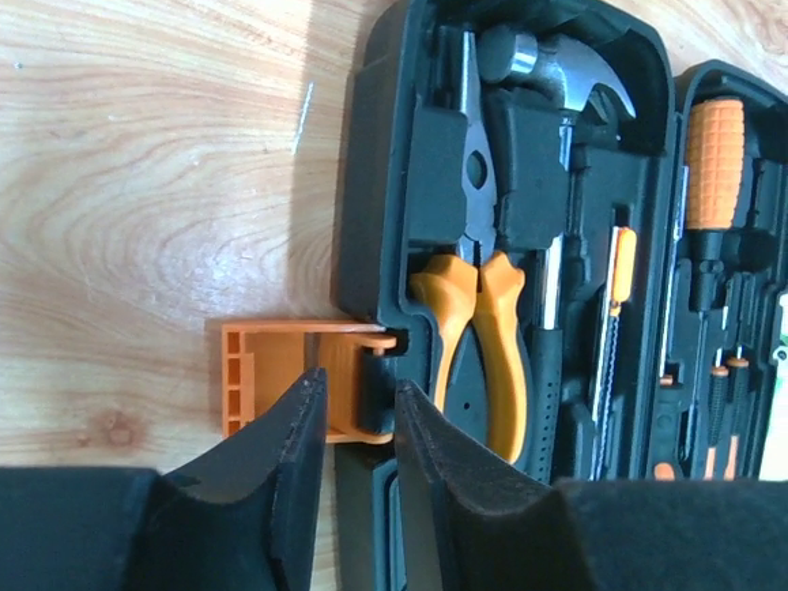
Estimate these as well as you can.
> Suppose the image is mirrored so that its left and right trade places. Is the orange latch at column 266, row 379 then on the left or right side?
Right.
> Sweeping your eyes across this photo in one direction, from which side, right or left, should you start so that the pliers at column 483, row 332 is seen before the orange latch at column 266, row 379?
Right.
